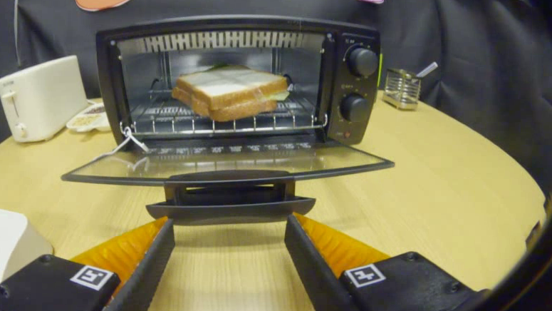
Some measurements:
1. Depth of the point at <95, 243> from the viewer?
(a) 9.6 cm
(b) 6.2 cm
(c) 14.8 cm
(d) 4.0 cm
c
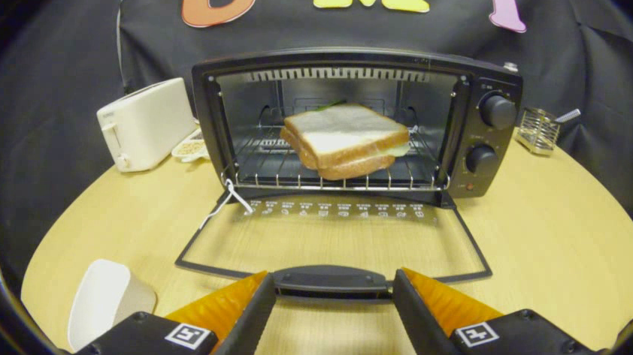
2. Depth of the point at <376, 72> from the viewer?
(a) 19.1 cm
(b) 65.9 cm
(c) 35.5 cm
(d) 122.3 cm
a
